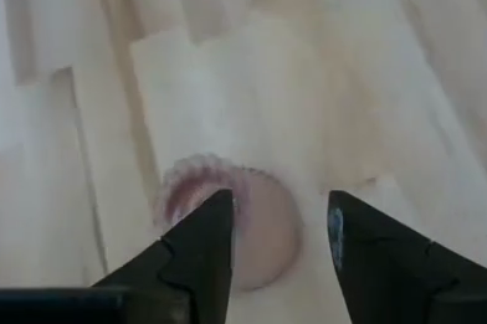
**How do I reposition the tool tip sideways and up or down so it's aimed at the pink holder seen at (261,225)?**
Left by 0.002m, down by 0.070m

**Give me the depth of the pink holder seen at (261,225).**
About 0.229m

